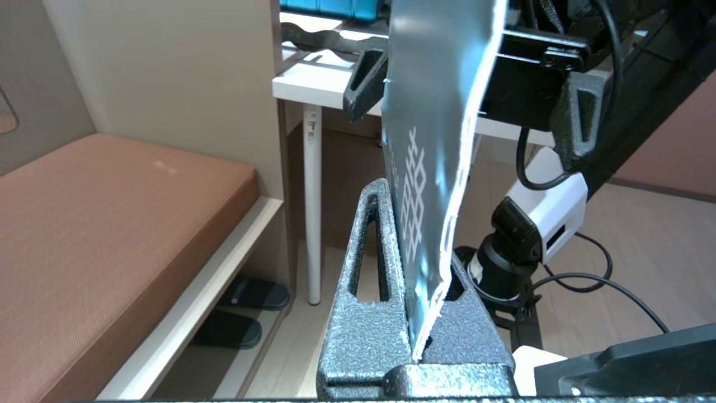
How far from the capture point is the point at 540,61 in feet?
0.685

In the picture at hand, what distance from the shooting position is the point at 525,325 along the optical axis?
1.742ft

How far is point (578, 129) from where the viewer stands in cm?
16.4

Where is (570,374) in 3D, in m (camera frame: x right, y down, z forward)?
(0.129, 0.102, 0.220)

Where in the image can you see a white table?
(314,90)

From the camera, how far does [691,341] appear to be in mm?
182

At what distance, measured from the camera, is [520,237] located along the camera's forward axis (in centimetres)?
49.2

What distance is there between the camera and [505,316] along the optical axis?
1.863ft

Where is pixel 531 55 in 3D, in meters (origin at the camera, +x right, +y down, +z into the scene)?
(0.099, -0.087, 0.209)

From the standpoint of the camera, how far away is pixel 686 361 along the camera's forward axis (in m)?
0.187

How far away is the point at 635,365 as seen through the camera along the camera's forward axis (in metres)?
0.198

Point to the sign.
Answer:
(430, 139)
